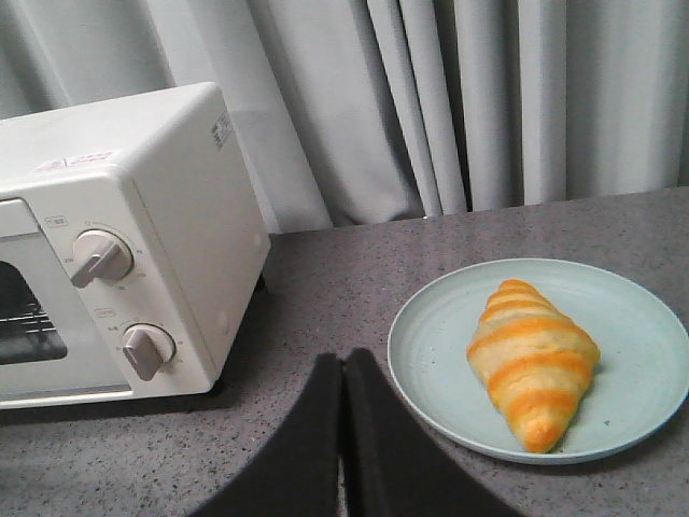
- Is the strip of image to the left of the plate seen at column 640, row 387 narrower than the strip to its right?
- No.
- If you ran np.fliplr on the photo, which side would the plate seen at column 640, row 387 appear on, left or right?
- Left.
